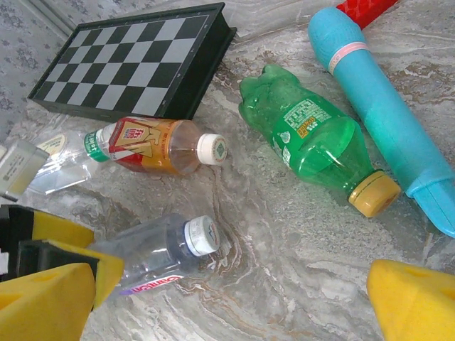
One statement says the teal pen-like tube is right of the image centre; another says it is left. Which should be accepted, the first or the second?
The first.

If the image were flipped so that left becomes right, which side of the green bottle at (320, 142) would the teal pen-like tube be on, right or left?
Left.

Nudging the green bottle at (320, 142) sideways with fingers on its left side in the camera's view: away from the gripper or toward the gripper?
Away from the gripper.

